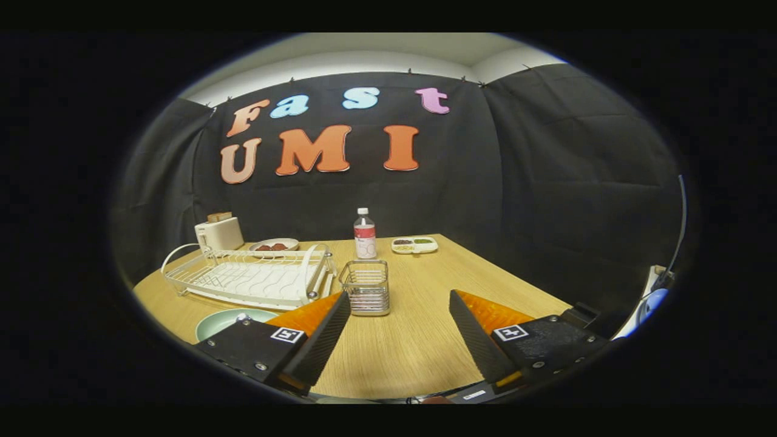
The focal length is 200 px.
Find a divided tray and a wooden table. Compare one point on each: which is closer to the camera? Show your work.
Divided tray: at (414, 244), depth ≈ 67.1 cm
Wooden table: at (419, 340), depth ≈ 23.1 cm
Compare the depths: 23.1 < 67.1
Closer to the camera: wooden table
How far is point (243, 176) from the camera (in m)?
0.742
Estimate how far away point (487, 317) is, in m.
0.094
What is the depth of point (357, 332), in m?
0.250
